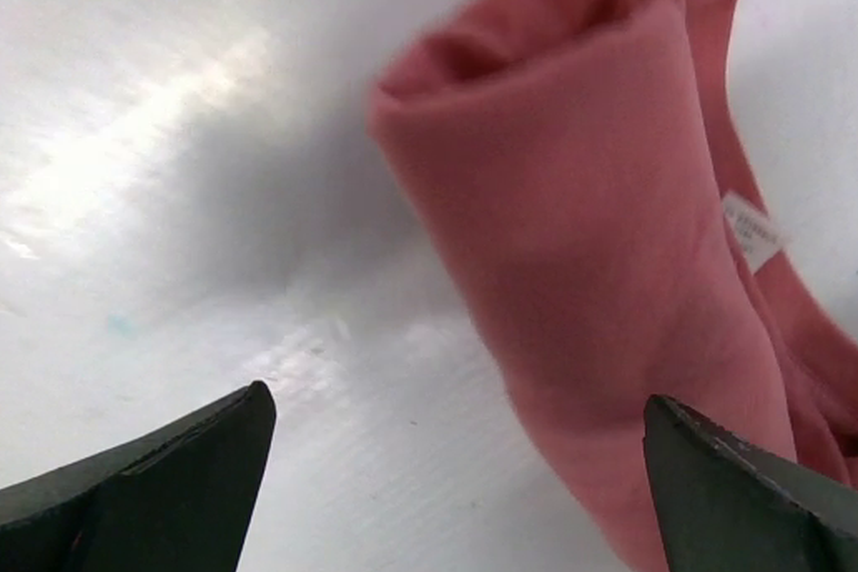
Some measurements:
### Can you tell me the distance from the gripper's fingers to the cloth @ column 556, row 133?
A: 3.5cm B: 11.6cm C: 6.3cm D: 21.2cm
C: 6.3cm

